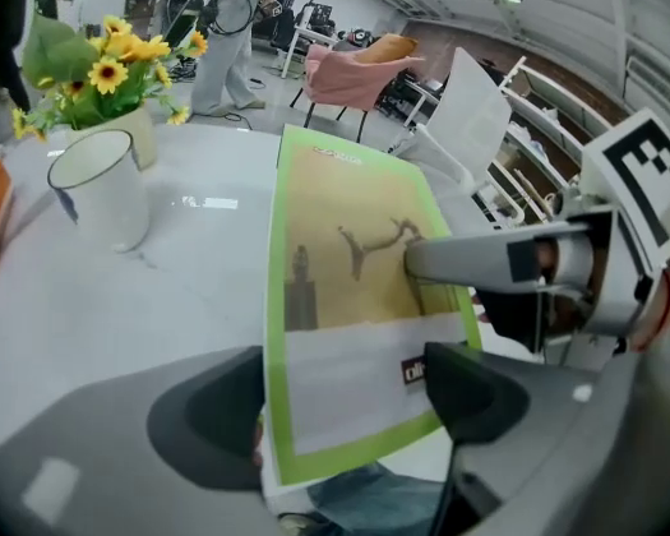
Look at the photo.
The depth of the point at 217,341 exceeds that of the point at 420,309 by 2.8 centimetres.
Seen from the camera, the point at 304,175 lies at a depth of 10.8 centimetres.
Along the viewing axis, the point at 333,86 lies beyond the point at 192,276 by 80.8 centimetres.
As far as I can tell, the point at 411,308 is 11.5 centimetres from the camera.
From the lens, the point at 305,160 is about 11.1 centimetres away.
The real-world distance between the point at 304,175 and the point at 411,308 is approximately 10.5 centimetres.
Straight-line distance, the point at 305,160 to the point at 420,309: 12.1 centimetres.
